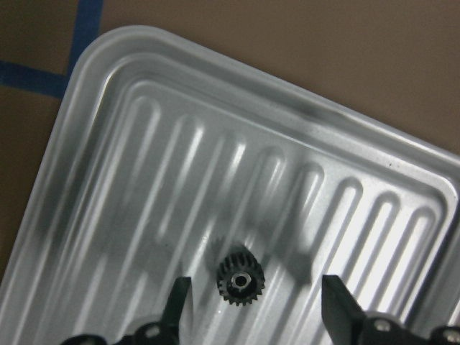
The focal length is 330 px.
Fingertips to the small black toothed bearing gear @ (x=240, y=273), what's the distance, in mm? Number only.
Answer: 16
